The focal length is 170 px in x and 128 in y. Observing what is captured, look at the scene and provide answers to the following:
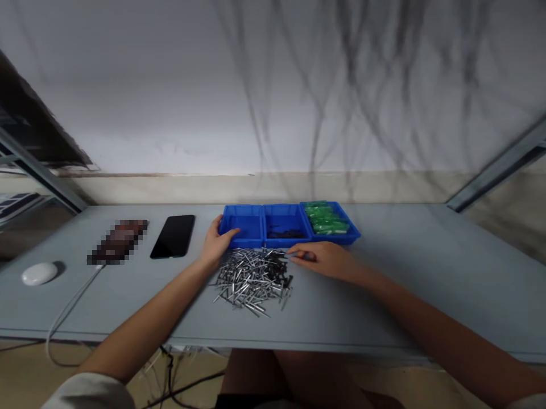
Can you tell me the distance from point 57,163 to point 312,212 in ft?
2.390

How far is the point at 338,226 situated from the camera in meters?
0.382

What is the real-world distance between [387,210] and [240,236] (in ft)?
1.388

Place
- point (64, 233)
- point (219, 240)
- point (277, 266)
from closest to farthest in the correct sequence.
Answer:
1. point (219, 240)
2. point (277, 266)
3. point (64, 233)

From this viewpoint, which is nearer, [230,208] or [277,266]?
[277,266]

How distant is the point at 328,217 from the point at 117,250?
19.30 inches

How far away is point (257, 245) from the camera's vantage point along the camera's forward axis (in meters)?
0.371

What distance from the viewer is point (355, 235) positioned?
39.1cm

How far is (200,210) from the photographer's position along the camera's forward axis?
1.682ft

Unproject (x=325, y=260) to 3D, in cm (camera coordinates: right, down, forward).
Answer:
(8.7, 12.7, 32.2)

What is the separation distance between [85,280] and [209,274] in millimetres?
253

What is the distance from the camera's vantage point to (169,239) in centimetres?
38.7

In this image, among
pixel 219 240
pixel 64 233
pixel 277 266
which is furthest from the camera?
pixel 64 233

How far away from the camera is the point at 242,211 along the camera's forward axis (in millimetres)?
461

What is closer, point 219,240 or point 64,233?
point 219,240

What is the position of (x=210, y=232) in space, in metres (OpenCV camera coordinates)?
(-0.129, 0.075, 0.349)

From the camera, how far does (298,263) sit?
1.085 ft

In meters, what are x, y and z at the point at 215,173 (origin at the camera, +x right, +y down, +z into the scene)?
(-0.158, -0.111, 0.457)

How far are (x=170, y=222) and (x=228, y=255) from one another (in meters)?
0.202

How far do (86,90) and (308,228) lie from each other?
24.55 inches

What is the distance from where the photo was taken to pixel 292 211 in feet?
1.593

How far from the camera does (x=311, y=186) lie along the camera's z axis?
1.630 ft
